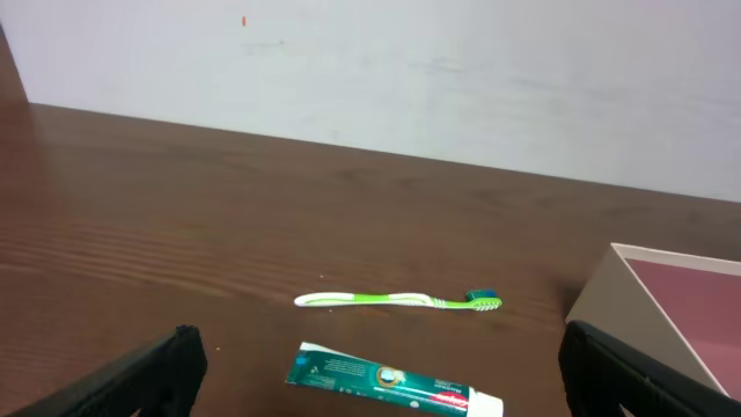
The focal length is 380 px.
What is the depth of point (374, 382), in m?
0.25
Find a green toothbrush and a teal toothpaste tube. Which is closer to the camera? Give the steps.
Green toothbrush: pixel (482, 299), depth ≈ 35.0 cm
Teal toothpaste tube: pixel (328, 370), depth ≈ 26.0 cm
Depths: 26.0 < 35.0
Answer: teal toothpaste tube
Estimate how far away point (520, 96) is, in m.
0.56
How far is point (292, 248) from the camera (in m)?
0.38
